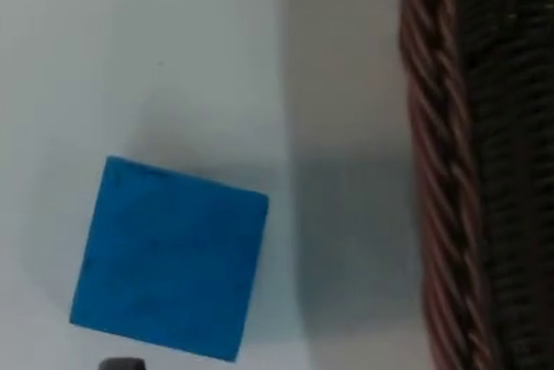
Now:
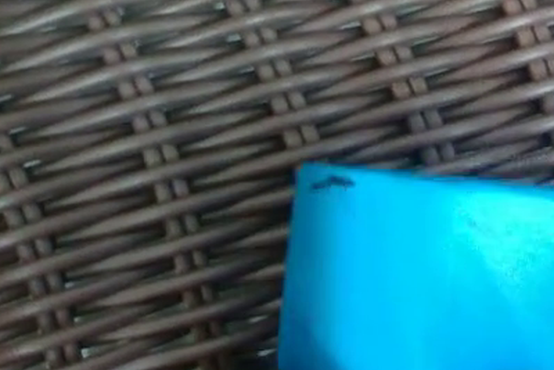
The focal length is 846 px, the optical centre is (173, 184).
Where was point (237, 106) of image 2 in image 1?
out of view
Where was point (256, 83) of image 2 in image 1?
out of view
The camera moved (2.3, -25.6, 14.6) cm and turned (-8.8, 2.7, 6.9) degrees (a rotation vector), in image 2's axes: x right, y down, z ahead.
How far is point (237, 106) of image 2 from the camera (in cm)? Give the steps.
Same point in image 1: out of view, so can't triangulate
Depth ≈ 13.4 cm
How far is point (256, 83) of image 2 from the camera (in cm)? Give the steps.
Same point in image 1: out of view, so can't triangulate
Depth ≈ 13.4 cm
